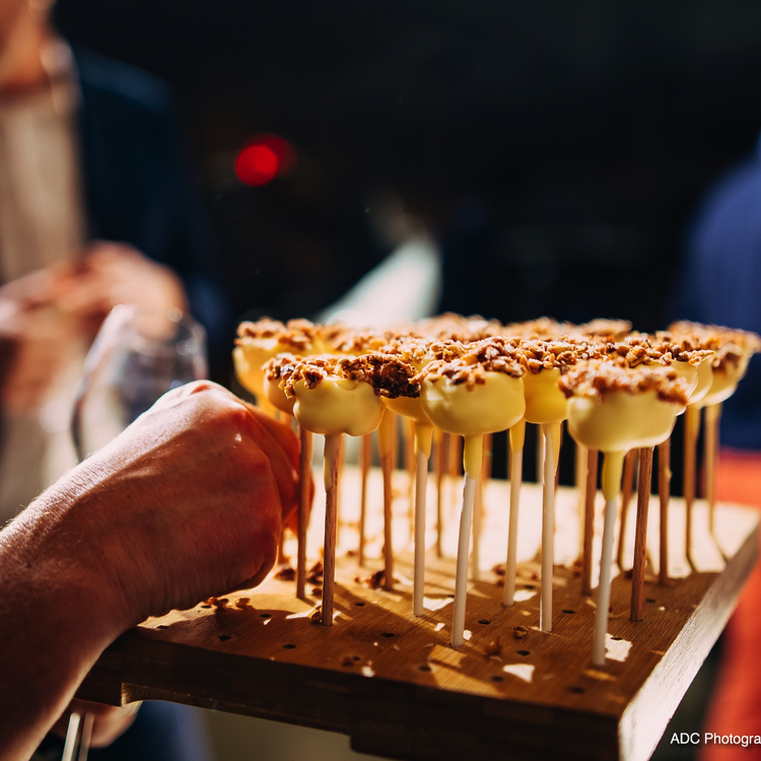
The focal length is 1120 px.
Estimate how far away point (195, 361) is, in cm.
64.6
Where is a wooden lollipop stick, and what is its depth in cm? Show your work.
Pixel: (608, 551)
Opposite edges: (598, 665), (614, 452)
Apparent size = √((614 − 598)² + (665 − 452)²) = 214 px
Physical size ≈ 8.2 cm
Depth = focal length × physical size ÷ apparent size = 1120 × 8.2 ÷ 214 = 42.9 cm
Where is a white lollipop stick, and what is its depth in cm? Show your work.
Pixel: (466, 536)
Opposite edges: (456, 645), (474, 436)
Apparent size = √((474 − 456)² + (645 − 436)²) = 210 px
Physical size ≈ 8.5 cm
Depth = focal length × physical size ÷ apparent size = 1120 × 8.5 ÷ 210 = 45.3 cm
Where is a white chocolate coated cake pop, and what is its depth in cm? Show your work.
Pixel: (618, 430)
Opposite edges: (594, 662), (624, 366)
Apparent size = √((624 − 594)² + (662 − 366)²) = 298 px
Physical size ≈ 11.1 cm
Depth = focal length × physical size ÷ apparent size = 1120 × 11.1 ÷ 298 = 41.7 cm
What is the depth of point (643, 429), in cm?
41.9
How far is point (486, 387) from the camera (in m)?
0.431
